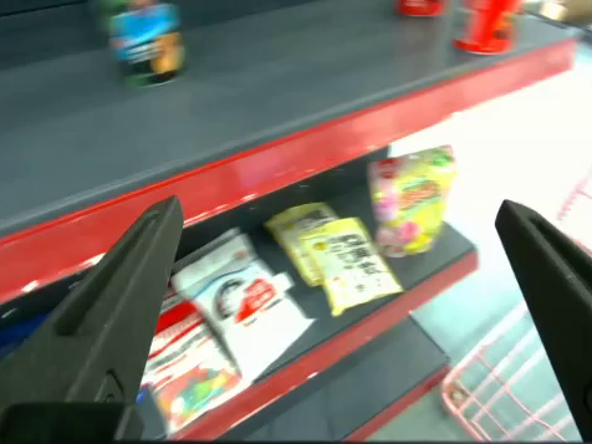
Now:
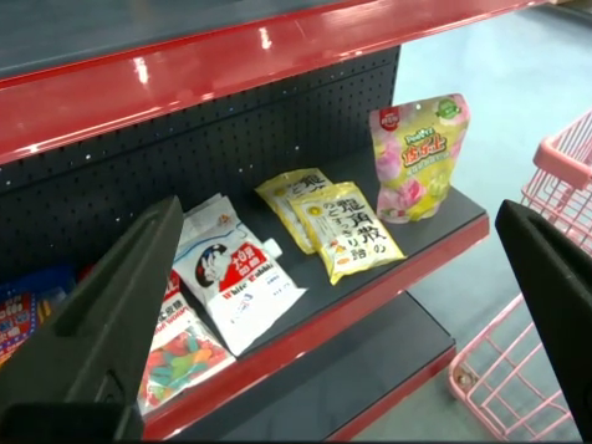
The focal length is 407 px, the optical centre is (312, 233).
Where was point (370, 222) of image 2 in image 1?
[368, 257]
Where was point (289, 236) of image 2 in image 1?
[296, 270]
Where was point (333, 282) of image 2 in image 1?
[337, 314]
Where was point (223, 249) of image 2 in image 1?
[237, 284]
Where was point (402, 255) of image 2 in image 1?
[399, 289]
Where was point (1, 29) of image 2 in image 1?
[78, 145]
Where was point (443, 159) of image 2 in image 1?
[436, 202]
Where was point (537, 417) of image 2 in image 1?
[523, 431]
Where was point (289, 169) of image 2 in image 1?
[296, 204]
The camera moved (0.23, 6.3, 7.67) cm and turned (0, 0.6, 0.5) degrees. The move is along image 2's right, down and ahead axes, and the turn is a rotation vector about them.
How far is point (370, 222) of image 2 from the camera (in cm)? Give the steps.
Match in image 1: (368, 257)
Lens distortion: small
Corrected for the turn = (368, 257) rotated by (0, -0.6, -0.5) degrees = (364, 256)
Shift in y = 256 - 222 = 34 px
Pixels from centre = 256 - 233 = 23 px
Depth = (focal length * move down - pixels from centre * move ahead) / shift = (407 * 6.3 - 23 * 7.67) / 34 = (2564.1 - 176.41) / 34 = 2387.69 / 34 = 70.2 cm
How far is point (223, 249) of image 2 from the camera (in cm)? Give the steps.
Match in image 1: (237, 284)
Lens distortion: small
Corrected for the turn = (237, 284) rotated by (0, -0.6, -0.5) degrees = (233, 285)
Shift in y = 285 - 249 = 36 px
Pixels from centre = 285 - 233 = 52 px
Depth = (focal length * move down - pixels from centre * move ahead) / shift = (407 * 6.3 - 52 * 7.67) / 36 = (2564.1 - 398.84) / 36 = 2165.26 / 36 = 60.1 cm
